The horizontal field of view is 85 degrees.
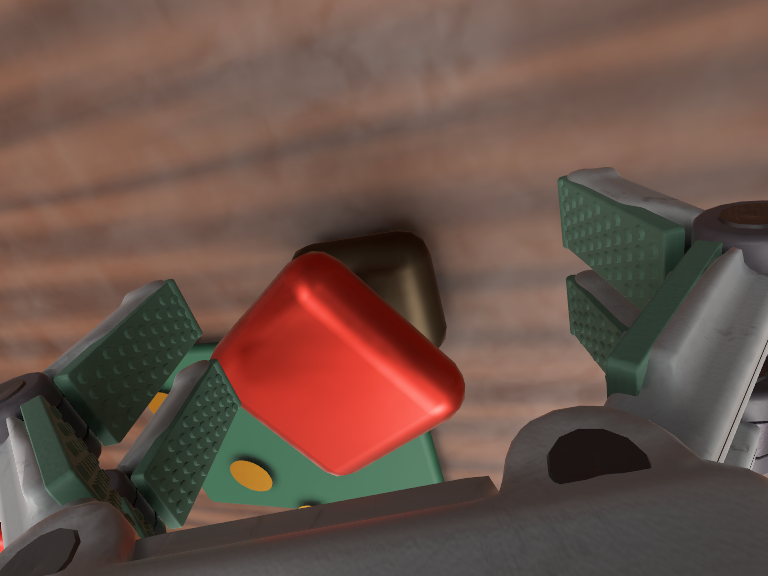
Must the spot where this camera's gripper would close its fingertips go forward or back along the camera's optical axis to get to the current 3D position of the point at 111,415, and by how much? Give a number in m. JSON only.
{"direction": "back", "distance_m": 0.036}

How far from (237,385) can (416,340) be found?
71mm

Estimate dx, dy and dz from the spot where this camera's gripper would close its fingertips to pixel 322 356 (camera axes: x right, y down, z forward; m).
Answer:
(-0.019, 0.018, 0.012)

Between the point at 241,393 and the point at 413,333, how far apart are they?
0.071 meters

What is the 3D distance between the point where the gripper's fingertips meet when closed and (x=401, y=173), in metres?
0.092

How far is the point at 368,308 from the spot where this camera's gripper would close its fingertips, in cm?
0.8

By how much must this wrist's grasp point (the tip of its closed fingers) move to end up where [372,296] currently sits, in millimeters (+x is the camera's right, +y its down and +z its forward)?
(-2, -3, 11)

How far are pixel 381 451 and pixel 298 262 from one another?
7.9cm

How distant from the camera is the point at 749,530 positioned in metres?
0.028

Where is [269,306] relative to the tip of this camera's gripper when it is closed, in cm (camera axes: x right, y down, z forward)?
(-3.6, 0.1, 1.0)

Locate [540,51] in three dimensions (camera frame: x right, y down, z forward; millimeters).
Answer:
(60, -91, 162)

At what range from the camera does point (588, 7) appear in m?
0.152

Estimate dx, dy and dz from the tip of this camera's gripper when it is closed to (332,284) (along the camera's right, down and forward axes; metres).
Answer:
(-0.015, -0.006, 0.003)

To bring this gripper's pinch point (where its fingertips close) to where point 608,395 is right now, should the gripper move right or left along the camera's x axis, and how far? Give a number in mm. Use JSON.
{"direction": "right", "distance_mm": 29}

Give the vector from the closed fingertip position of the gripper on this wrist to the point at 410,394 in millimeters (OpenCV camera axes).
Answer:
(11, 30, 11)

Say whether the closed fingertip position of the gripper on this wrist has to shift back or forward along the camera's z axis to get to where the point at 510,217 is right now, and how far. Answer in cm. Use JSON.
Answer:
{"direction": "forward", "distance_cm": 6.7}

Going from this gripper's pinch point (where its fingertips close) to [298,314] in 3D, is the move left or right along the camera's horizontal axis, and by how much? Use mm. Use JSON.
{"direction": "left", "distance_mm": 26}

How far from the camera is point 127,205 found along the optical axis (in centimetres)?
24.7

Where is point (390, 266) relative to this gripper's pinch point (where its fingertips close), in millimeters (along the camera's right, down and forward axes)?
(5, -15, 62)

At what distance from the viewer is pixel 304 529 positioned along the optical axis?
4.2 centimetres
